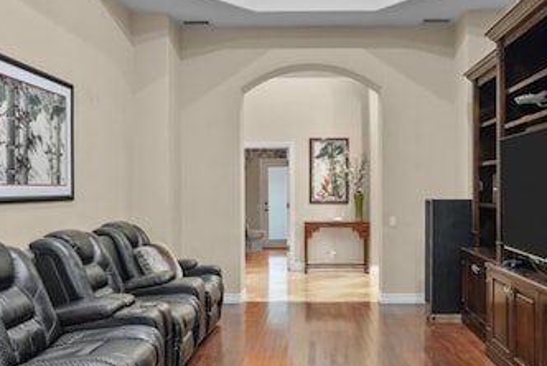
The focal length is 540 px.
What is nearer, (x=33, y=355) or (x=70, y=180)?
(x=33, y=355)

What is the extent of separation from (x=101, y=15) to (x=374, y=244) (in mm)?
5553

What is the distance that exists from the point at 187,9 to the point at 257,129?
13.6 feet

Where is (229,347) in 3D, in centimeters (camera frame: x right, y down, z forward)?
(-38, 145, 483)

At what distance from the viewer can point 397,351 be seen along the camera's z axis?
15.1ft

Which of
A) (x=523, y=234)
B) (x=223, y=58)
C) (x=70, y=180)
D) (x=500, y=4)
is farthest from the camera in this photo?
(x=223, y=58)

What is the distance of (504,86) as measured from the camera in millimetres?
4355

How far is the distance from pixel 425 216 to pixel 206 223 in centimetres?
263

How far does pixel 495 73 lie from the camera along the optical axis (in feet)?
15.9

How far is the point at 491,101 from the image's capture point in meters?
5.35

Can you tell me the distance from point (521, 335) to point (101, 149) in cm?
410

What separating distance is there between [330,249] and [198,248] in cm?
335

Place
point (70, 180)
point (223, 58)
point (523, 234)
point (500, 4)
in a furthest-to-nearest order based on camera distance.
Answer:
point (223, 58), point (500, 4), point (70, 180), point (523, 234)

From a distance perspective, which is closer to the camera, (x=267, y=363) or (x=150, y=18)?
(x=267, y=363)

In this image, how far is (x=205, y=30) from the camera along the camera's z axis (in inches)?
263

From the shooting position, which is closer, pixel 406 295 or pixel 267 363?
pixel 267 363

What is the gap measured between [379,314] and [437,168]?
6.10ft

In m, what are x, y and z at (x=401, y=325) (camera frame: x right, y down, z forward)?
(1.33, 1.47, 5.50)

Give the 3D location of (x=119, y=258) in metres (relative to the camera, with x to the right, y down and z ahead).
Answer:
(-1.33, 0.65, 4.82)

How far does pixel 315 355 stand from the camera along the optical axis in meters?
4.54

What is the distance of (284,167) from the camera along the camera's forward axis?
45.8 feet

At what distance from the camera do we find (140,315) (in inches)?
139

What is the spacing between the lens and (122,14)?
19.5 ft
